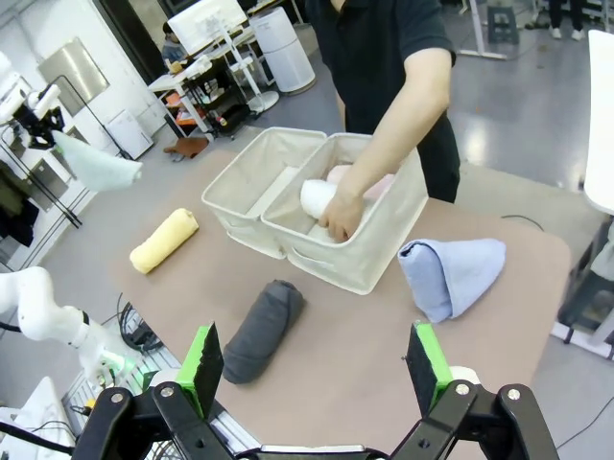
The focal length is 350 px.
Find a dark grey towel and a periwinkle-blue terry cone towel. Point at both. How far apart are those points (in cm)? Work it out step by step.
Dark grey towel: pixel (275, 310), depth ≈ 61.5 cm
Periwinkle-blue terry cone towel: pixel (448, 275), depth ≈ 46.8 cm
Difference in the image plane ≈ 26.9 cm
Depth difference = 61.5 - 46.8 = 14.7 cm
Distance = √(difference in the image plane² + depth difference²) = √(26.9² + 14.7²) = 30.7 cm
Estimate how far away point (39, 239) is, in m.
3.309
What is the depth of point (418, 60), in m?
0.546
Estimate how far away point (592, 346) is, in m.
1.034
